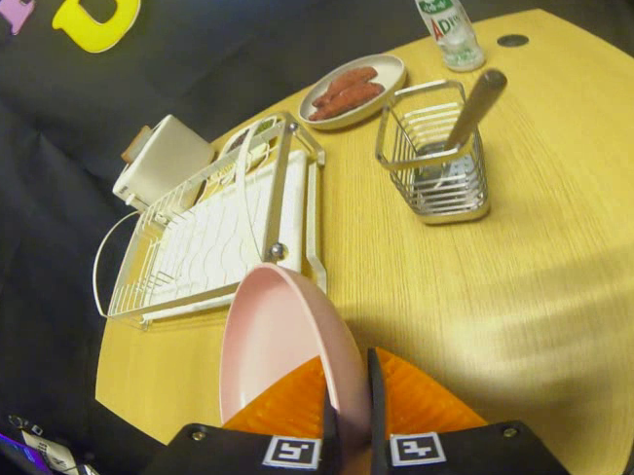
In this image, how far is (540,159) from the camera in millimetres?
242

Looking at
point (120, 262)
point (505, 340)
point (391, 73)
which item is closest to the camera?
point (505, 340)

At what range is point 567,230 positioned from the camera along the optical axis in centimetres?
19.5

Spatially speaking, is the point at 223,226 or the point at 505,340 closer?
the point at 505,340

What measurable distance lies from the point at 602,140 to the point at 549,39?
29.2 centimetres

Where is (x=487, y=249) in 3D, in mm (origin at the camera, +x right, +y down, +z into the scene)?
(137, 12, 232)

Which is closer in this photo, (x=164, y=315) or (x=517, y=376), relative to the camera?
(x=517, y=376)

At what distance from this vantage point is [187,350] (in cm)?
40.7

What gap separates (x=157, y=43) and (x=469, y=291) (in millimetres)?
838

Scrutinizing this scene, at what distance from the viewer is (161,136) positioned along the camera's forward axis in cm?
58.7

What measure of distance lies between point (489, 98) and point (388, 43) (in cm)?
57.0

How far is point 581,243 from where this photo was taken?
0.180m

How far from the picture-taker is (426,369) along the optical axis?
0.683ft

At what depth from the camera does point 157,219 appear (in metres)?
0.608

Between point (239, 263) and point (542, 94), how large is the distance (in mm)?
468

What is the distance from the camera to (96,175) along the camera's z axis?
0.952 meters

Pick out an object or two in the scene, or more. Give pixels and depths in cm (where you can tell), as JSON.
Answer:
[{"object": "pink plate", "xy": [279, 331]}, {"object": "dish rack", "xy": [211, 238], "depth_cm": 50.9}]

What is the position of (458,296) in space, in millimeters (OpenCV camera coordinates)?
(108, 54, 227)
